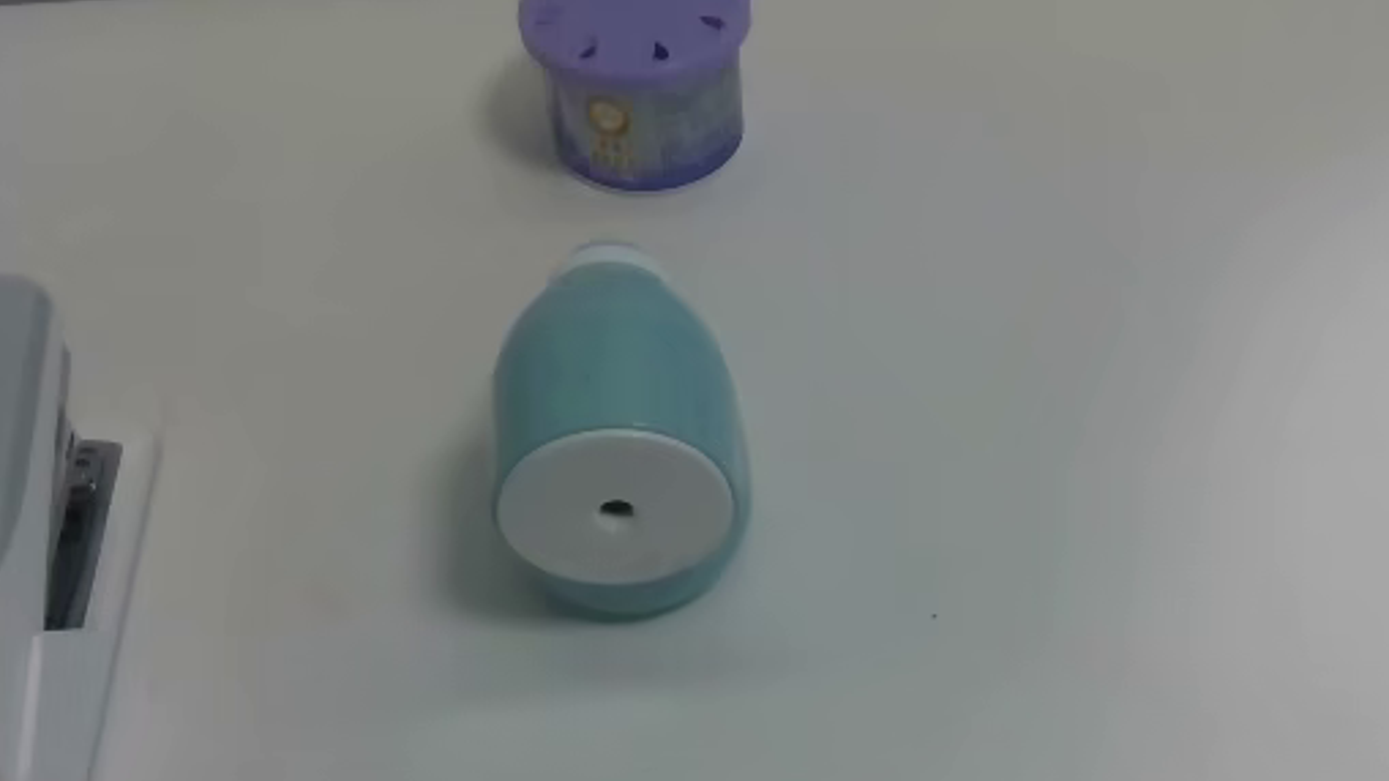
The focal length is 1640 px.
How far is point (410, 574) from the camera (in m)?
0.474
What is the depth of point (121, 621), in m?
0.460
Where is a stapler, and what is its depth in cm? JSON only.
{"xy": [4, 566], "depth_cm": 39.4}
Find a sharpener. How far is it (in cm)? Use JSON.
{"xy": [620, 460], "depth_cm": 39.2}
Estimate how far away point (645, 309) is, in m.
0.411
